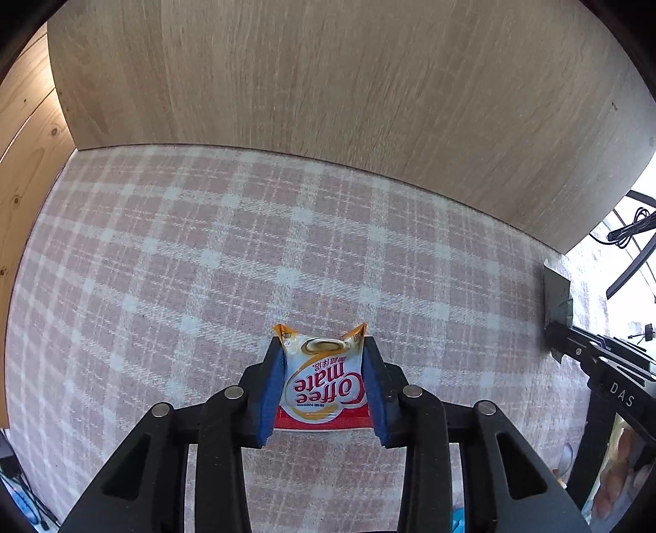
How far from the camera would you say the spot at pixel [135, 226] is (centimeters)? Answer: Looks like 13.3 centimeters.
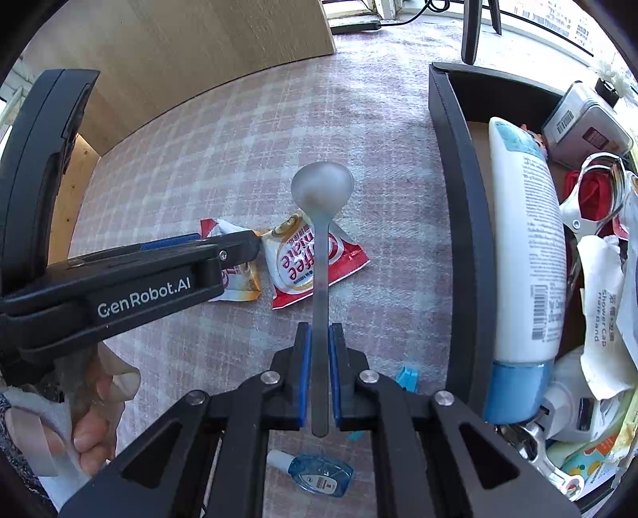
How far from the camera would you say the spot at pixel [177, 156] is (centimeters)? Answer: Looks like 27.6 centimeters.
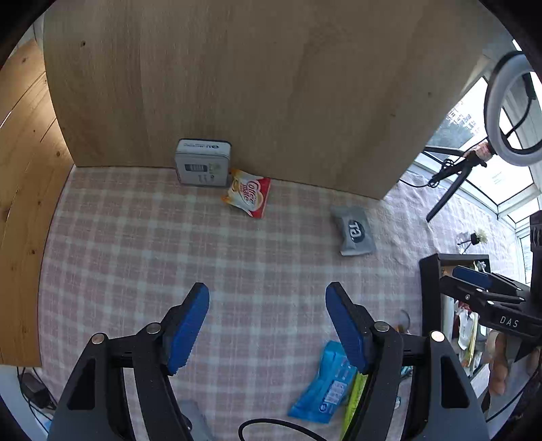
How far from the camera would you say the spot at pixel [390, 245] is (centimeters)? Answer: Looks like 30.7 centimeters.
